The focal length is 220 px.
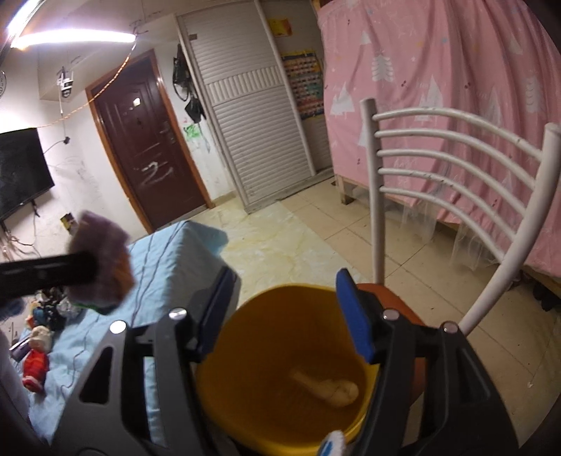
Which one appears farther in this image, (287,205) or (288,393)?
(287,205)

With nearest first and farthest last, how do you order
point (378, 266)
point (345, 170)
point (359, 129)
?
point (378, 266), point (359, 129), point (345, 170)

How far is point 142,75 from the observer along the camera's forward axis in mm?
1571

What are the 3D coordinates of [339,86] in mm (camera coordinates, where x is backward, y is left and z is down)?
(-1150, -349, -853)

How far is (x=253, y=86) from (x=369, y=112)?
1599mm

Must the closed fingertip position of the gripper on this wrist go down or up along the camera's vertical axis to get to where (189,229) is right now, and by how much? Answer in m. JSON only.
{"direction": "up", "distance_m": 0.024}

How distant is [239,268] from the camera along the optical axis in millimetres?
1403

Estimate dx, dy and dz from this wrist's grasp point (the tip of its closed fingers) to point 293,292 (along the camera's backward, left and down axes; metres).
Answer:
(-0.175, -0.013, 0.068)

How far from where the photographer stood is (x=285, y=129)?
1.825 m

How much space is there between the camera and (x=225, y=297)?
0.326ft

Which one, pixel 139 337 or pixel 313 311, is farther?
pixel 313 311

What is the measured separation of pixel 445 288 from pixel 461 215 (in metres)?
0.820

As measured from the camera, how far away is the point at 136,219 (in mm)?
2133

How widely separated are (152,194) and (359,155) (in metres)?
2.194

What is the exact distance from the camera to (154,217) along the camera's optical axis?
226.0 cm

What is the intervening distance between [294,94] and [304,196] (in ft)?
3.202

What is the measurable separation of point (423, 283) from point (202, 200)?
7.670 feet

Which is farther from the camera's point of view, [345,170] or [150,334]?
[345,170]

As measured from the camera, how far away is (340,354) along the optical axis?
34.4 centimetres

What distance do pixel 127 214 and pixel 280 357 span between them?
8.305 ft

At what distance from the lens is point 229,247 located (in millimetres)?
1653

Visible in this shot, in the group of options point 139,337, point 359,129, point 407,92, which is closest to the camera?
point 139,337

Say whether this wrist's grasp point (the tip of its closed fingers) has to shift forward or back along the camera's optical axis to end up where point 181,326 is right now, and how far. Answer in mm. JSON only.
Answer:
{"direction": "back", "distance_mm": 61}

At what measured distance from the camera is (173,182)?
2210 millimetres

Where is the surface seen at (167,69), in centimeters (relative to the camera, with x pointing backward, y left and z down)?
(-162.1, 124.5, -161.9)

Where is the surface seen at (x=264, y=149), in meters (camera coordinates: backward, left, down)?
(-1.832, 0.177, -0.629)

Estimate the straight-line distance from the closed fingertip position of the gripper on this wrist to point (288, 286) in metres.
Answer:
0.181
